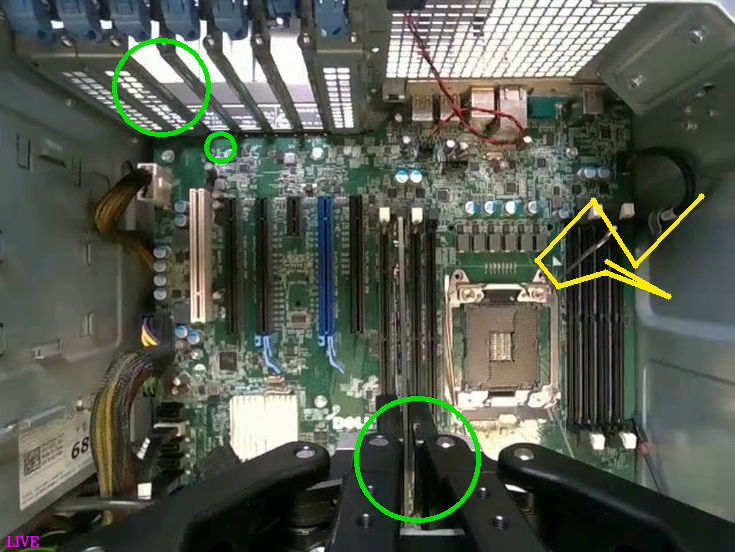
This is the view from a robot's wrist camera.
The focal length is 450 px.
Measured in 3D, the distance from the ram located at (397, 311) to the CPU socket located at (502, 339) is 7 centimetres.
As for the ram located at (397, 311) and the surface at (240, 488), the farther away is the ram located at (397, 311).
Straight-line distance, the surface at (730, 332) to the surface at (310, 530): 23 centimetres.
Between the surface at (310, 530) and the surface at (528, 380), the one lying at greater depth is the surface at (528, 380).
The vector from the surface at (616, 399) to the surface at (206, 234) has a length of 29 centimetres.
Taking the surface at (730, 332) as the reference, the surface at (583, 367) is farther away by 8 centimetres.
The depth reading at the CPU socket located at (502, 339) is 30 centimetres.
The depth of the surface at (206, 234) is 29 centimetres.
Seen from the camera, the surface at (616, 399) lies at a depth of 30 centimetres.
